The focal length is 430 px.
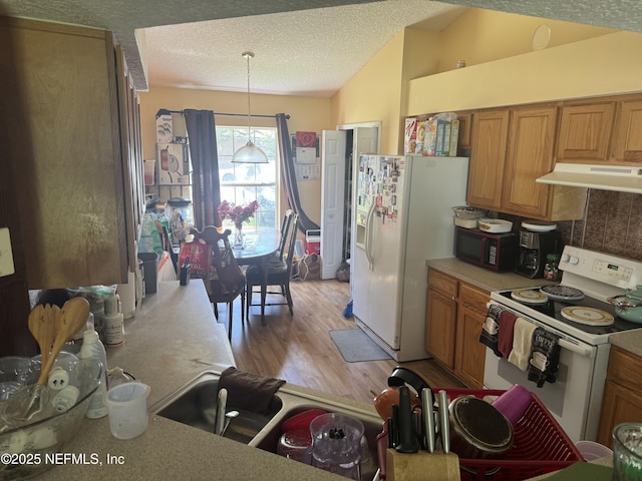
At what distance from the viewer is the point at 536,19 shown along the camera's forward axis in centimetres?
306

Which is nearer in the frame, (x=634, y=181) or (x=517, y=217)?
(x=634, y=181)

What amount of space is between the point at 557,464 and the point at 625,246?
7.22 feet

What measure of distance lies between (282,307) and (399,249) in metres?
1.90

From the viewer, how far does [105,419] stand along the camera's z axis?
103 centimetres

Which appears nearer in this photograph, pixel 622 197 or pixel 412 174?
pixel 622 197

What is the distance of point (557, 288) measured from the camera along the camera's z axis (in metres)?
2.68

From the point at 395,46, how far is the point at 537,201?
220 cm

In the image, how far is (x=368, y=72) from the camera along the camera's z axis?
15.5 feet

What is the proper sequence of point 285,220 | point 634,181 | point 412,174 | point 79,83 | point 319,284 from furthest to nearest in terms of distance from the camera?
point 319,284, point 285,220, point 412,174, point 634,181, point 79,83

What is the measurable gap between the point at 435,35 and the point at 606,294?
273 centimetres

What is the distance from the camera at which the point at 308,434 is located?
123 cm

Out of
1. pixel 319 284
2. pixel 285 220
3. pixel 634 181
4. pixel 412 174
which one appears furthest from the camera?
pixel 319 284

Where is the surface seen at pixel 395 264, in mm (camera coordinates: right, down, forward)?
(599, 189, 3457)

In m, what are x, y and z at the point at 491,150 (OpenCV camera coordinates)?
(1.24, -0.65, 3.13)

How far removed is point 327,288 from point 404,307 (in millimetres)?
2119

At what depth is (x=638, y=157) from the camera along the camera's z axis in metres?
2.13

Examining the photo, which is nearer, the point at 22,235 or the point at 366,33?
the point at 22,235

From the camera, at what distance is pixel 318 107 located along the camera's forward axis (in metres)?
6.01

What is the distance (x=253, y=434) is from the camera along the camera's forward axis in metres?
1.36

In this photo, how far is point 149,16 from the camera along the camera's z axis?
44.1 inches

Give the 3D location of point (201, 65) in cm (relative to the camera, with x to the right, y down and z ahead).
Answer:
(-127, -186, 458)

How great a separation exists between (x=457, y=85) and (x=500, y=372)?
2.17 meters
